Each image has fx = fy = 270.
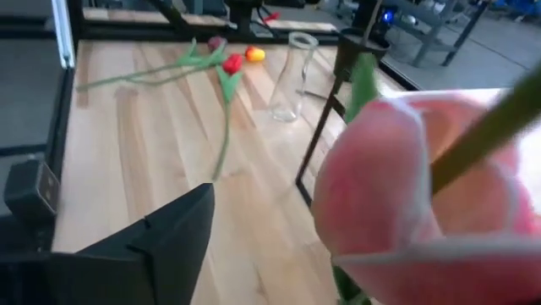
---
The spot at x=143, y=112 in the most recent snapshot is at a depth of 45 cm.
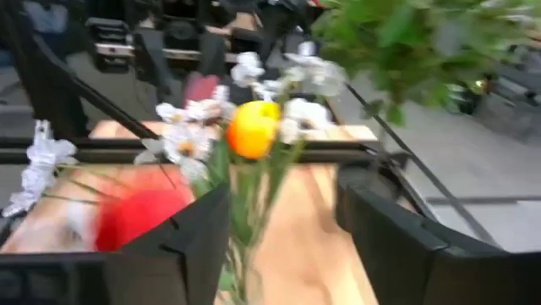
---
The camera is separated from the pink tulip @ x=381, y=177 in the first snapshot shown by 6 cm.
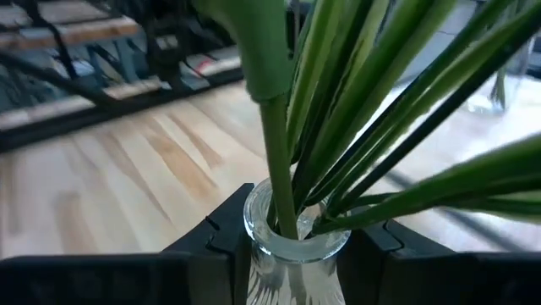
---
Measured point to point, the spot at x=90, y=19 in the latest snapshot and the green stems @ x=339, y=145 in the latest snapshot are 180 cm apart.
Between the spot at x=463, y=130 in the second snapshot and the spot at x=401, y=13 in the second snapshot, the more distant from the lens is the spot at x=463, y=130 in the second snapshot.
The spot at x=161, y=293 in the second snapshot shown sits 5 cm from the camera.
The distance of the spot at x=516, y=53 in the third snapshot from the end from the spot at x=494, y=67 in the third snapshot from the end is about 58 cm.
